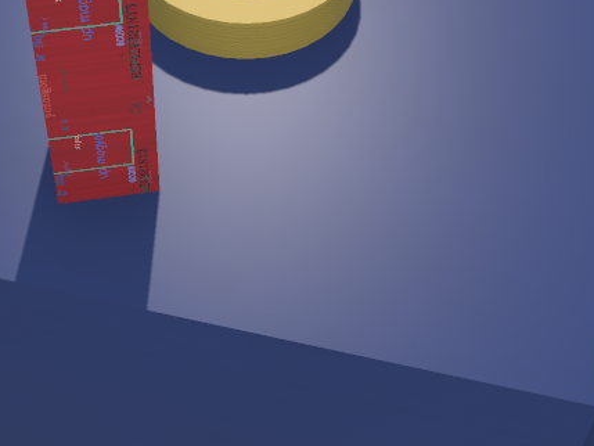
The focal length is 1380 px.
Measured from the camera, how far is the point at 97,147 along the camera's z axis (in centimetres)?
56.4

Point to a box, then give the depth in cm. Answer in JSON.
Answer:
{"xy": [87, 15], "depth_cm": 50.1}

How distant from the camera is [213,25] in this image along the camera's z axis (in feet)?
2.06

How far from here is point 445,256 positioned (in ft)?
1.92

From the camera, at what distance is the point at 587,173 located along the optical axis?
612 millimetres

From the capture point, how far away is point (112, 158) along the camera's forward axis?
1.876ft

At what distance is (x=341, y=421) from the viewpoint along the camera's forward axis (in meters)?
0.60
